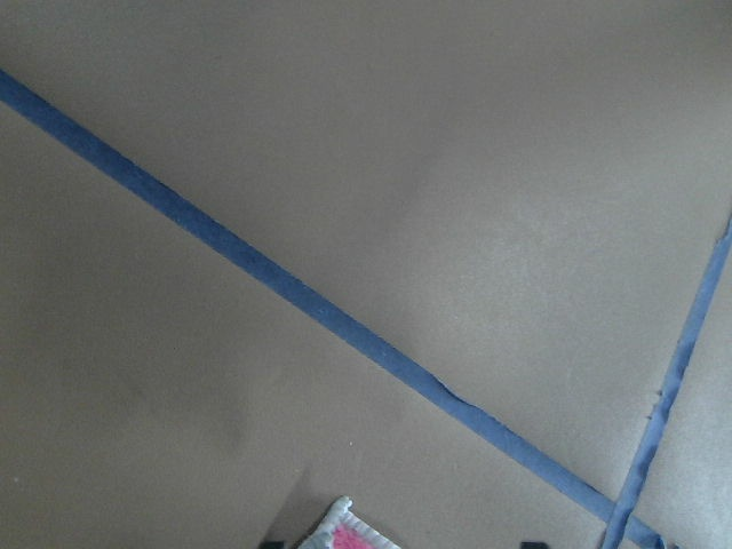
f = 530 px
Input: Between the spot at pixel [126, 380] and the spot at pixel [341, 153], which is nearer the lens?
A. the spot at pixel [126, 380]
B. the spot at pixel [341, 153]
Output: A
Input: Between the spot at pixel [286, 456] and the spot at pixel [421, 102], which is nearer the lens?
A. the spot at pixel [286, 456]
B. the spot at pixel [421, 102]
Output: A
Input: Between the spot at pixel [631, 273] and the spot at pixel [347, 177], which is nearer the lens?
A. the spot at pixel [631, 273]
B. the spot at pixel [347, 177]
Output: B
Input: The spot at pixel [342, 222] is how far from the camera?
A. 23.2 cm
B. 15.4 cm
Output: A
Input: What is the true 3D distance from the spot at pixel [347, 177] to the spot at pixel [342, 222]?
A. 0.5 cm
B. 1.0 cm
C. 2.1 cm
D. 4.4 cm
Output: C
